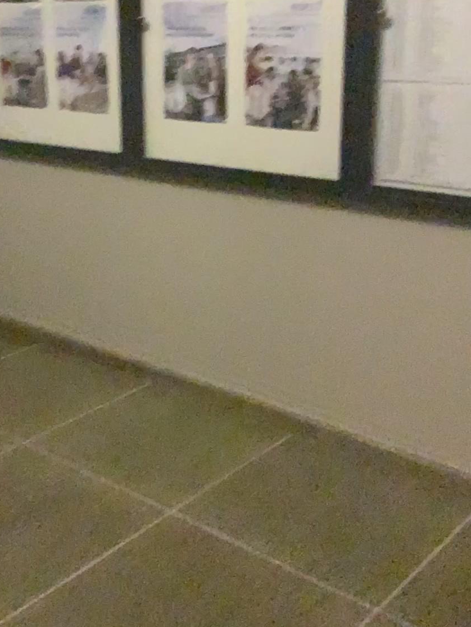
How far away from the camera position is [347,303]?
9.85ft

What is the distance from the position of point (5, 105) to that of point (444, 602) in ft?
8.76

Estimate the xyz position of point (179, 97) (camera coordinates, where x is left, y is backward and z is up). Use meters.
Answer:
(0.21, -3.23, 0.80)

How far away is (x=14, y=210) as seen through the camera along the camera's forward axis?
3972 millimetres

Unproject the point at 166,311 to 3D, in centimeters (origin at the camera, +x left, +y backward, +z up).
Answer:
(27, -353, 1)

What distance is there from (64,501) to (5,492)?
0.63ft

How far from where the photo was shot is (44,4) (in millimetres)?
3525

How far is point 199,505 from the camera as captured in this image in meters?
2.71

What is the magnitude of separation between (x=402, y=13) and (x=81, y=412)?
1.76m

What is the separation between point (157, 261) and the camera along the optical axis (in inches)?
138

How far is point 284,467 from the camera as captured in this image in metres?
2.93

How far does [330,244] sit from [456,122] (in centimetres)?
61

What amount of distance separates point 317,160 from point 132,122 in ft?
2.77

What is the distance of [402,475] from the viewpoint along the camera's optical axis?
2902mm

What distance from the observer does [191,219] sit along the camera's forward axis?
131 inches

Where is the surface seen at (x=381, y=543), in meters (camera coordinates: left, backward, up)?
(-0.40, -2.57, -0.62)

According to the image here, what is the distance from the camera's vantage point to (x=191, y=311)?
345 cm
